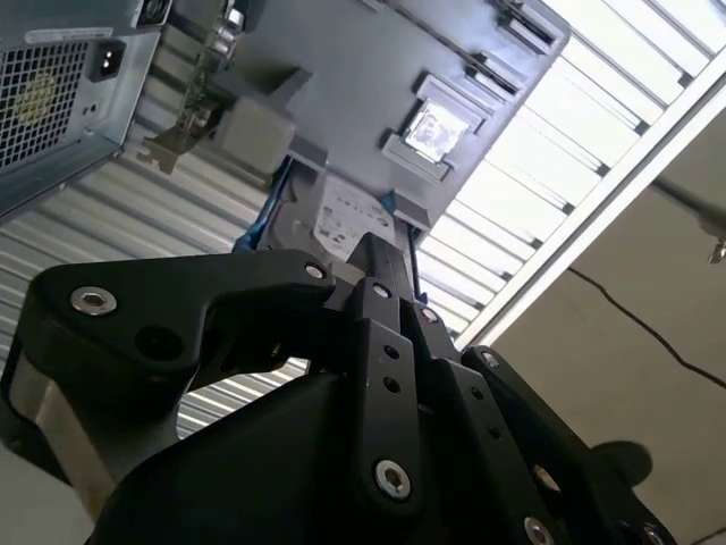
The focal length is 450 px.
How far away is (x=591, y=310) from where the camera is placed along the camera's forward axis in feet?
4.571

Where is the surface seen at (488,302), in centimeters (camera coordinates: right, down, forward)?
(12.1, 2.9, 43.0)

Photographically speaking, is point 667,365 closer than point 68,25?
No

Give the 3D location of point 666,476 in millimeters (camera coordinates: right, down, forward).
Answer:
(1257, 844, 1833)

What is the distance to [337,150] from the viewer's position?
0.344 meters

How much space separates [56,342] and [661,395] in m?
1.938

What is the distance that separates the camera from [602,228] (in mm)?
384

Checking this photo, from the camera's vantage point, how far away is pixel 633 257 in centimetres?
125.0

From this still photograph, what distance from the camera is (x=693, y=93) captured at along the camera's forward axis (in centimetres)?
32.8

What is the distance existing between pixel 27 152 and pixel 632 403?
1875 millimetres

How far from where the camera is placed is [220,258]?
97 mm

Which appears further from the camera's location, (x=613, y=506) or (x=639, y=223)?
(x=639, y=223)

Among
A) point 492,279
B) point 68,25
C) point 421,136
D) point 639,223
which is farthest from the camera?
point 639,223

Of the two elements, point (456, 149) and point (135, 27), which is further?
point (456, 149)

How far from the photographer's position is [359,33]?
0.303 meters

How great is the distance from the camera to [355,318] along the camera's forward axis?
4.16 inches

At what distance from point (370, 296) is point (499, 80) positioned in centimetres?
24.3

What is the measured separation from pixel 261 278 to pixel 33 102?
22.4 centimetres

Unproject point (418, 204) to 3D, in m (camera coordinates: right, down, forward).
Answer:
(0.045, -0.054, 0.363)

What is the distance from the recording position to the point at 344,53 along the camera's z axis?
1.016ft

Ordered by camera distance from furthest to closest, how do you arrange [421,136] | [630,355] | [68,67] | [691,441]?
[691,441] → [630,355] → [421,136] → [68,67]

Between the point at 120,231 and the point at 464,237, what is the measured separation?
0.302 m

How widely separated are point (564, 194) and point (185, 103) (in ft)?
0.965
